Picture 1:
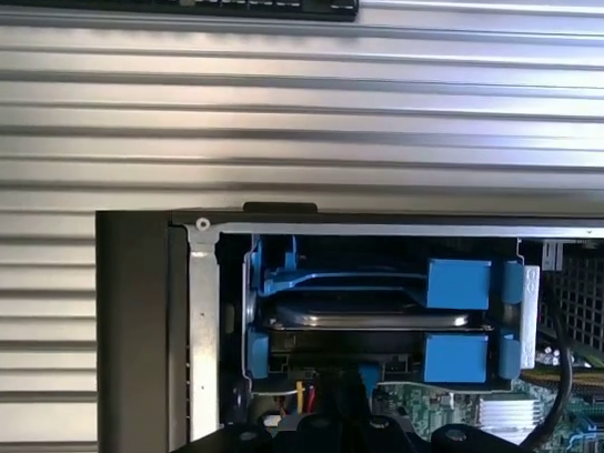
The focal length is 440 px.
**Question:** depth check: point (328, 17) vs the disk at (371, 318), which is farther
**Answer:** point (328, 17)

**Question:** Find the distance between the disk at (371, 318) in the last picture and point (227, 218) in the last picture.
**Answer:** 0.076 metres

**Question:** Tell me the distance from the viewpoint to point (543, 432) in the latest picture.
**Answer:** 0.244 metres

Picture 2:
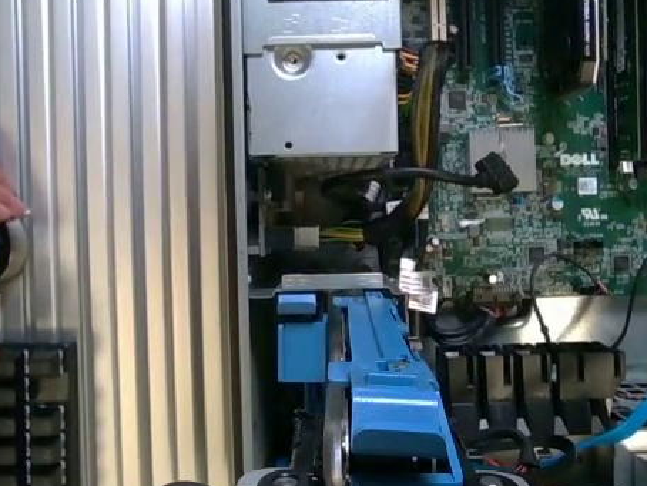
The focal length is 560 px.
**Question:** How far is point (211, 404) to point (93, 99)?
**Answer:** 0.237 metres

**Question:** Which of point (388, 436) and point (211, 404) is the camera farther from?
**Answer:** point (211, 404)

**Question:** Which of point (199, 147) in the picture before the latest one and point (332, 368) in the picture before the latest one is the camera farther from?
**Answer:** point (199, 147) in the picture before the latest one

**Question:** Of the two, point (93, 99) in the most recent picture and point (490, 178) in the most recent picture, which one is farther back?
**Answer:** point (93, 99) in the most recent picture

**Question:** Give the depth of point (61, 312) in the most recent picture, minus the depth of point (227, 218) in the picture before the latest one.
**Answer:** 0.245 metres

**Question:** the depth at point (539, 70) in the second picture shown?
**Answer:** 0.377 metres

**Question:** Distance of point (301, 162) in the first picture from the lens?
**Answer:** 0.336 metres

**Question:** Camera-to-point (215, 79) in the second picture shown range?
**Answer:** 0.401 metres

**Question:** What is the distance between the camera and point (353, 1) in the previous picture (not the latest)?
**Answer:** 0.305 metres

